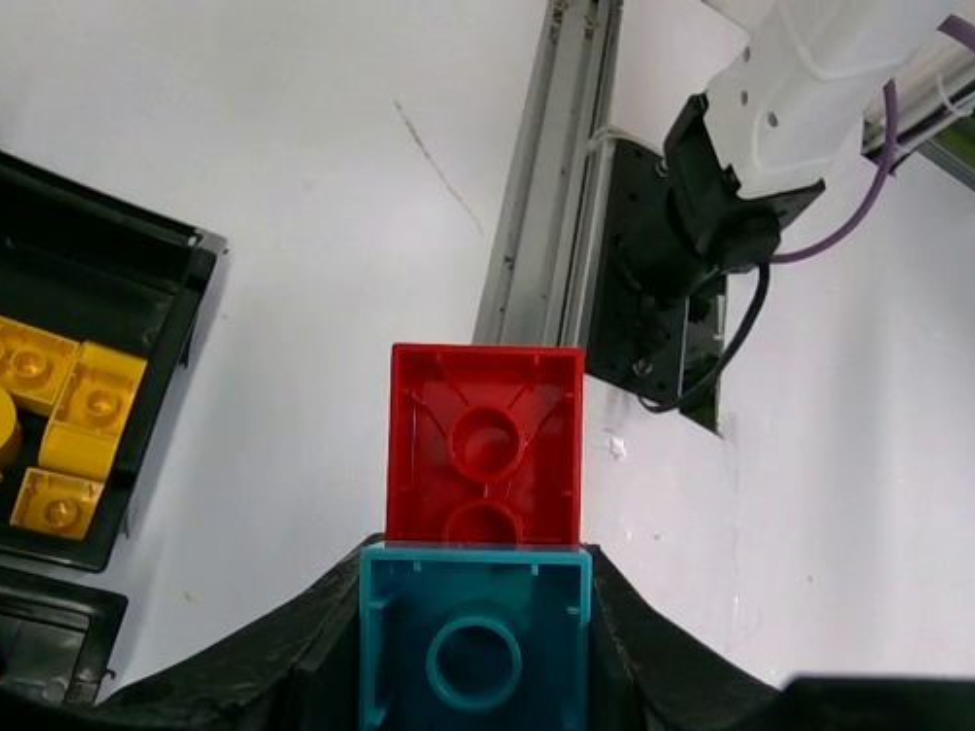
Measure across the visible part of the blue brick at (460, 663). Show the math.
True size ≈ 2.5 cm
Endpoints: (362, 662), (585, 666)
Size in the image = √((585 - 362)² + (666 - 662)²) = 223 px
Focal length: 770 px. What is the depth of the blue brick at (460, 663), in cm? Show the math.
Distance = focal length · true size / size in the image = 770 · 2.5 / 223 = 8.6 cm
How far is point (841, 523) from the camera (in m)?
0.580
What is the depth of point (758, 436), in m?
0.563
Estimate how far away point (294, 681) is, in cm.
7.9
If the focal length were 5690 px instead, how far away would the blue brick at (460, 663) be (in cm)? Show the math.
Distance = focal length · true size / size in the image = 5690 · 2.5 / 223 = 63.8 cm
